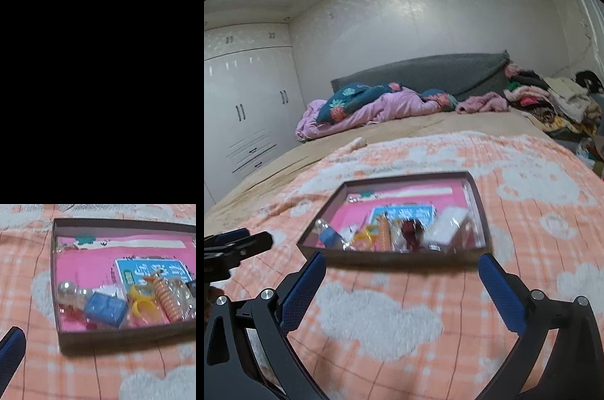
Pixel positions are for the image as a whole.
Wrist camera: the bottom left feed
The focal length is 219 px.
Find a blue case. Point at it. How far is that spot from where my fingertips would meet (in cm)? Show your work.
Where the fingertips would meet: pixel (112, 326), depth ≈ 13.1 cm
Blue case: pixel (106, 308), depth ≈ 22.9 cm
Forward = object depth - fingertip depth = 22.9 - 13.1 = 9.8 cm
Right of the fingertips ≈ -0.7 cm
Down from the fingertips ≈ 0.6 cm
Distance = √(forward² + right² + down²) = √(9.8² + (-0.7)² + 0.6²) = 9.8 cm
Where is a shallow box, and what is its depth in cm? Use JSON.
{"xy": [149, 338], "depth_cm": 24.0}
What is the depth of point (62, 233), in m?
0.377
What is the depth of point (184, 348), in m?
0.251
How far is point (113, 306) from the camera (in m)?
0.229
